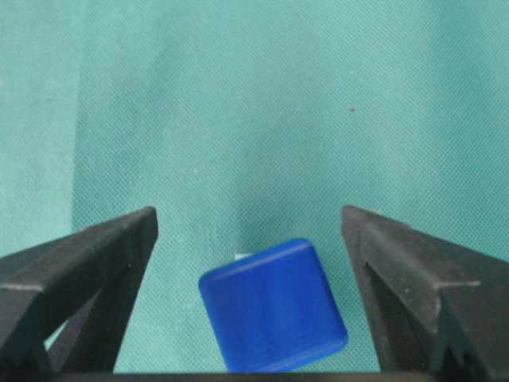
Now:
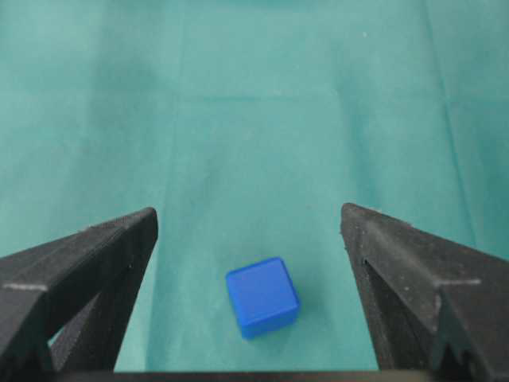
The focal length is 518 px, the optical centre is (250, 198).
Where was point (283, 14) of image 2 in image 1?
out of view
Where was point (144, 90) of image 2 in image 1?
out of view
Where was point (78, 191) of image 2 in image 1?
out of view
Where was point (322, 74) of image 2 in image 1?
out of view
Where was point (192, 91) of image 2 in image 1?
out of view
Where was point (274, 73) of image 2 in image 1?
out of view
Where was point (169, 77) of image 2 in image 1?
out of view
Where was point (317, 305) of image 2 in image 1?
hidden
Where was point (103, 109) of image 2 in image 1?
out of view
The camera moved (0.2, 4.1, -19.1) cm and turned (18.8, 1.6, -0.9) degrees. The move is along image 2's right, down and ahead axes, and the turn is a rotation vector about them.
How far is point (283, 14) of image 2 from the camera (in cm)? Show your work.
Match in image 1: out of view, so can't triangulate
Depth ≈ 51.3 cm
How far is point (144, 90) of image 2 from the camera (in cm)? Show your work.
Match in image 1: out of view, so can't triangulate
Depth ≈ 47.6 cm
